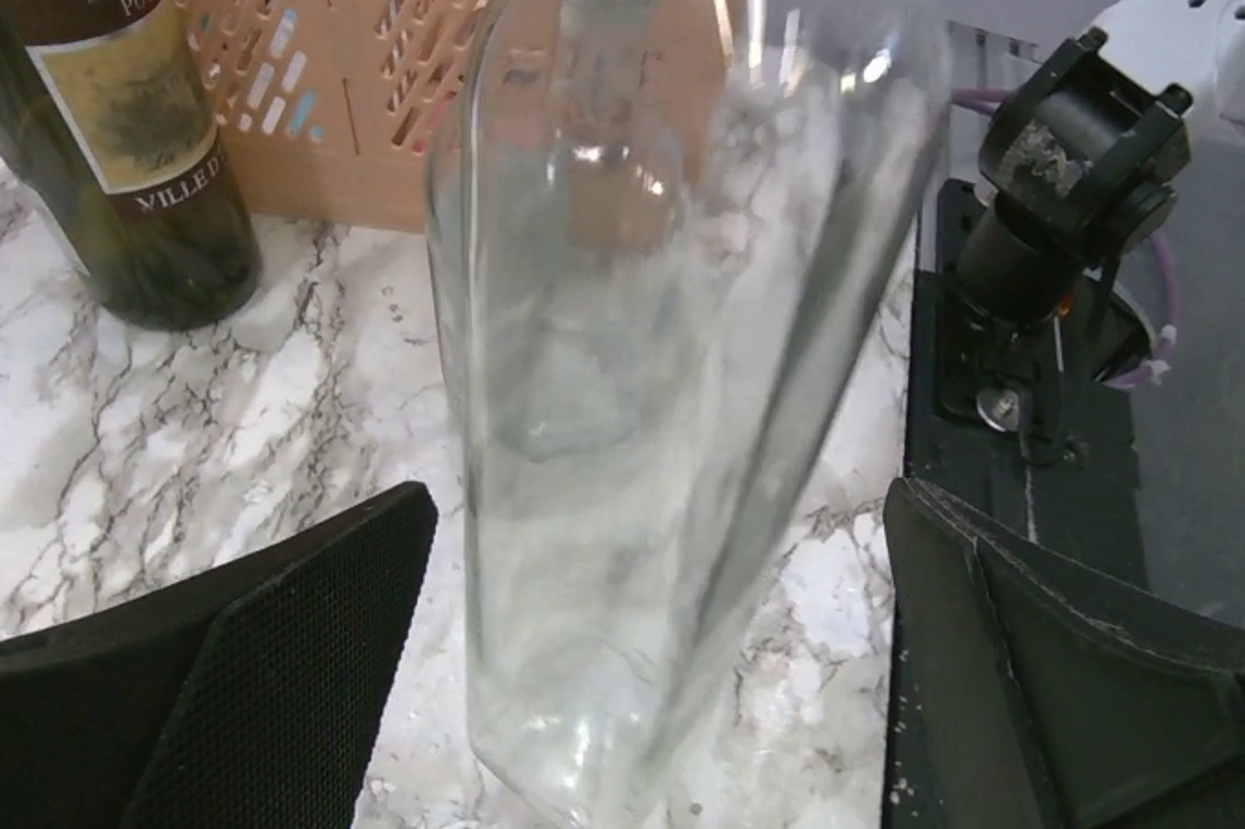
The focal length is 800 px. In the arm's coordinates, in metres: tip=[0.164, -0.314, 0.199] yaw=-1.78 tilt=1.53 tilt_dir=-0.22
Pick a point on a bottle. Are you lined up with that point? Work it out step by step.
Bottle: pixel (50, 24)
Going straight down, the gripper lands at: (592, 753)
Offset right in the picture ~ -0.190 m
Offset up in the picture ~ 0.168 m
Picture right, in the arm's axes = (cos(yaw), sin(yaw)) = (cos(-1.78), sin(-1.78)) = (-0.208, -0.978)
Picture up, in the arm's axes = (-sin(yaw), cos(yaw)) = (0.978, -0.208)
Move = offset right * picture right + offset up * picture up = -0.190 * (-0.208, -0.978) + 0.168 * (0.978, -0.208) = (0.204, 0.151) m
Goal = tip + move = (0.164, -0.314) + (0.204, 0.151) = (0.368, -0.163) m
Distance to move = sqrt(0.204**2 + 0.151**2) = 0.254 m
Lined up (within 0.02 m)? 0.254 >= 0.02, so no
